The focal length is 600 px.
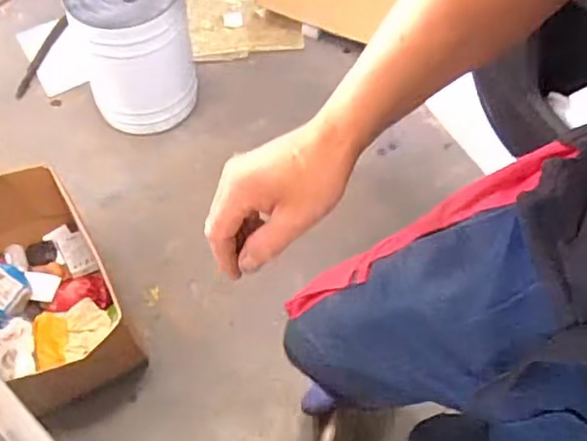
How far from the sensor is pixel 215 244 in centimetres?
44.3

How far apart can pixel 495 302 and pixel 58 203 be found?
1163mm

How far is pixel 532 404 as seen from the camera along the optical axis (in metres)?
0.560

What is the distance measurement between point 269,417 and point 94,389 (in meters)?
0.381

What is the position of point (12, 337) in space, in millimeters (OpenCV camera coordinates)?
(-645, 268, 1303)

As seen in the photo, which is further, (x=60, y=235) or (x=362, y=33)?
(x=362, y=33)

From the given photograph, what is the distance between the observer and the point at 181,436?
1244 mm

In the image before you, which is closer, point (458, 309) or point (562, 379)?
point (562, 379)

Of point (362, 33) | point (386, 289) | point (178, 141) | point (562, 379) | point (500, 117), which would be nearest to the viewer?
point (562, 379)

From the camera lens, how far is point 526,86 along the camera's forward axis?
967mm

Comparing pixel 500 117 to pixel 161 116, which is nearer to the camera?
pixel 500 117

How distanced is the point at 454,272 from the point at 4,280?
1.140 m

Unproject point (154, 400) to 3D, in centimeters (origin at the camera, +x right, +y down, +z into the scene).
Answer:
(-30.2, 39.1, 125.9)

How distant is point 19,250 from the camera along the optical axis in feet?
4.671

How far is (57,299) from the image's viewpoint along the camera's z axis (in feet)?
4.523

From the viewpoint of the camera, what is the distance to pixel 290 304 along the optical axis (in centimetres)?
81.3

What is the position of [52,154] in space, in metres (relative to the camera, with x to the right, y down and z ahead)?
(-0.754, -0.208, 1.809)

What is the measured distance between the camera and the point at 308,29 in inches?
74.68

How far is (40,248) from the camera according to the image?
1454 mm

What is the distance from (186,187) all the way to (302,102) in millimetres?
472

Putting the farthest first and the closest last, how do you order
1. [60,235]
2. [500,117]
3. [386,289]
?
1. [60,235]
2. [500,117]
3. [386,289]

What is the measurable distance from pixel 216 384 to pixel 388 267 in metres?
0.771

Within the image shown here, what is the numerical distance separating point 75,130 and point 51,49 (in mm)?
248
